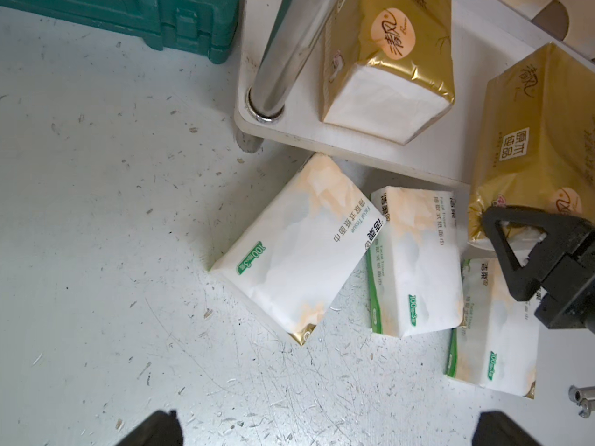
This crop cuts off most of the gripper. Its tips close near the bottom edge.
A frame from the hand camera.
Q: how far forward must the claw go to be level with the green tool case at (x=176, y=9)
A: roughly 22.1 centimeters
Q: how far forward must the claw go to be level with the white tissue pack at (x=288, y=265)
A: roughly 14.7 centimeters
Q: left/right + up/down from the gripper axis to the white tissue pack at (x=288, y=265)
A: left by 3.1 centimeters, then down by 3.0 centimeters
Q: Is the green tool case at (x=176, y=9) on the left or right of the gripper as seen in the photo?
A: left
